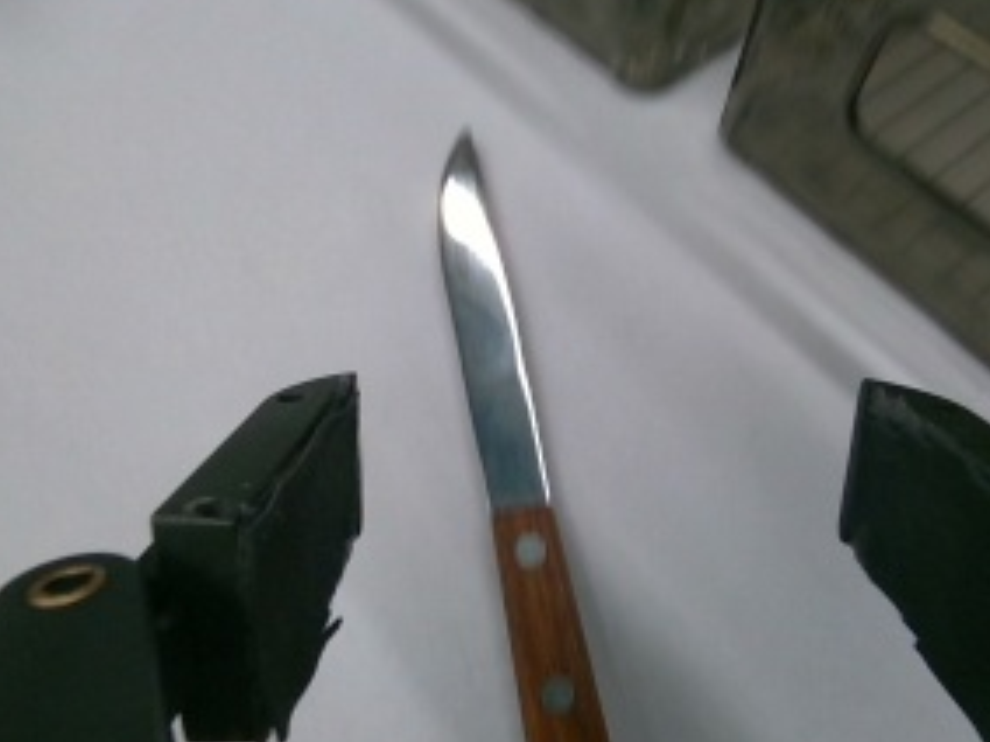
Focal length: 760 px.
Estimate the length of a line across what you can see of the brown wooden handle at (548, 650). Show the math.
Actual size: about 1.3 cm
Opposite edges: (515, 657), (580, 644)
Size in pixels = sqrt((580 - 515)^2 + (657 - 644)^2) = 66 px
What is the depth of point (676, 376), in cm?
17.7
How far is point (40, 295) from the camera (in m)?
0.192
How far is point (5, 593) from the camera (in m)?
0.062
